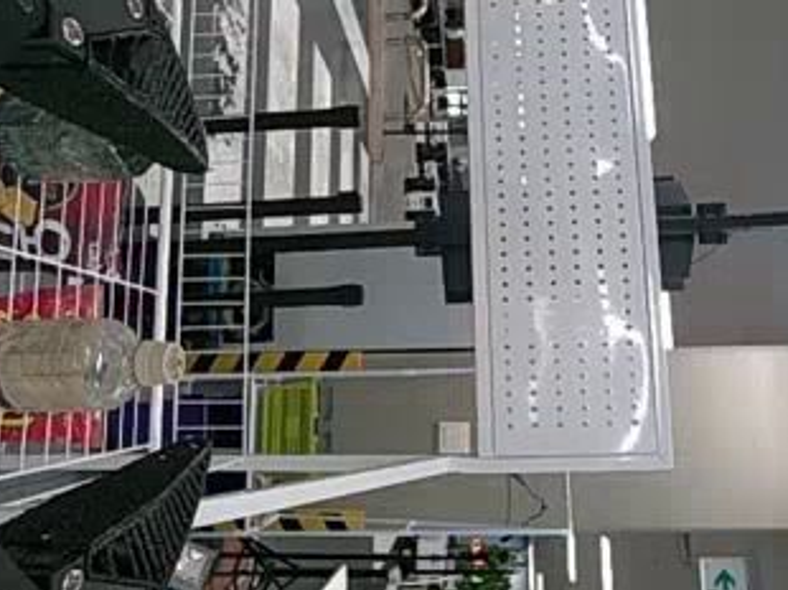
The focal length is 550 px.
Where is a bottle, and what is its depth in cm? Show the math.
Location: (47, 364)
Endpoints: (77, 321), (77, 410)
Span in the image = 410 - 321 = 89 px
Actual span ≈ 5.9 cm
Depth = focal length * actual span / span in the image = 550 * 5.9 / 89 = 36.5 cm
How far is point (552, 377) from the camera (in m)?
0.556
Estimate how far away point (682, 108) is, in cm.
363.6
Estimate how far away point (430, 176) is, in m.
9.163
